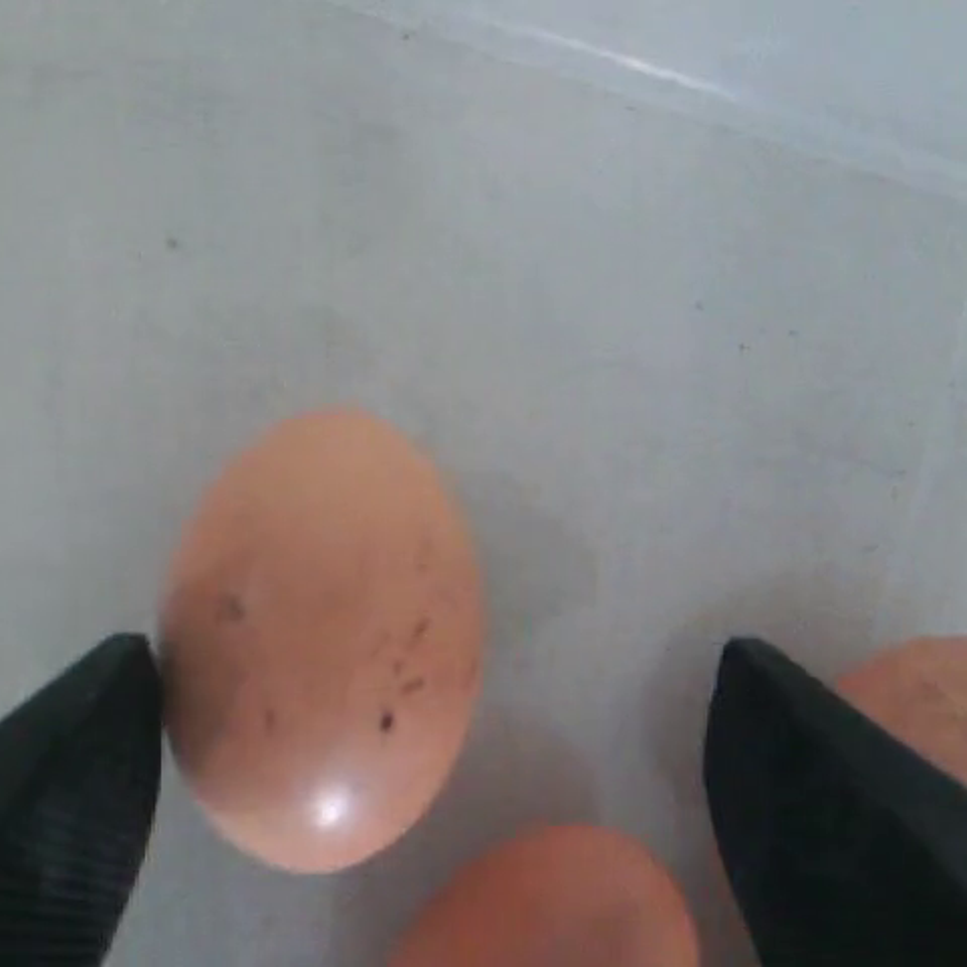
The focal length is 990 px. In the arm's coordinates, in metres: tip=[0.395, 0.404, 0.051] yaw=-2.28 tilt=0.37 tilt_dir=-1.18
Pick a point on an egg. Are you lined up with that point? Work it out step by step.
Egg: at (319, 635)
Where the gripper would land: (438, 698)
Offset right in the picture ~ -0.015 m
Offset up in the picture ~ 0.008 m
Picture right, in the arm's axes = (cos(yaw), sin(yaw)) = (cos(-2.28), sin(-2.28)) = (-0.651, -0.759)
Picture up, in the arm's axes = (-sin(yaw), cos(yaw)) = (0.759, -0.651)
Move = offset right * picture right + offset up * picture up = -0.015 * (-0.651, -0.759) + 0.008 * (0.759, -0.651) = (0.016, 0.006) m
Goal = tip + move = (0.395, 0.404) + (0.016, 0.006) = (0.411, 0.410) m
Length of the move = sqrt(0.016**2 + 0.006**2) = 0.017 m
Lined up (within 0.02 m)? 0.017 < 0.02, so yes
